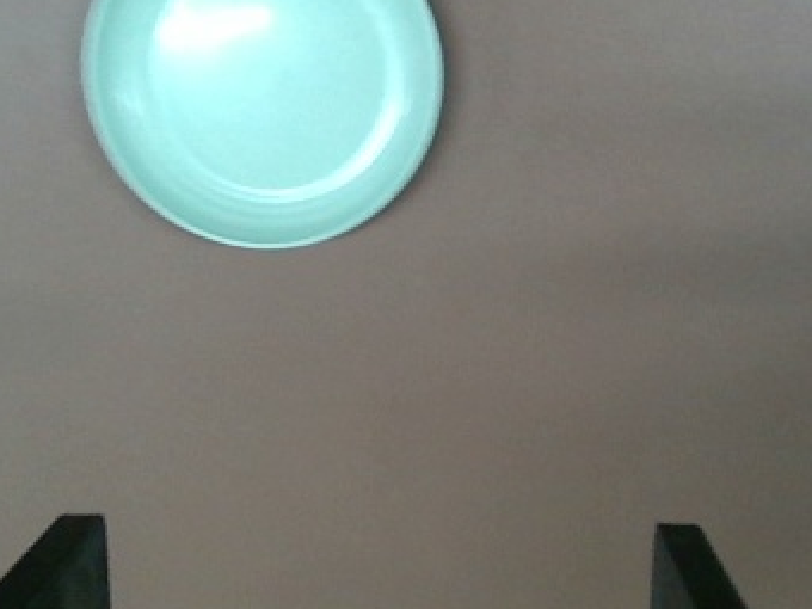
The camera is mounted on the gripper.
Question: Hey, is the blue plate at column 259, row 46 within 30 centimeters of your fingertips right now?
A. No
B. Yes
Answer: A.

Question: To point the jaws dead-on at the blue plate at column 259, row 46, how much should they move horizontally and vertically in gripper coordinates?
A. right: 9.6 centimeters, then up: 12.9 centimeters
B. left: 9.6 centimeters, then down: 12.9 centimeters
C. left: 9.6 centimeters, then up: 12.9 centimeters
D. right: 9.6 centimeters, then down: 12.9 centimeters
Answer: C.

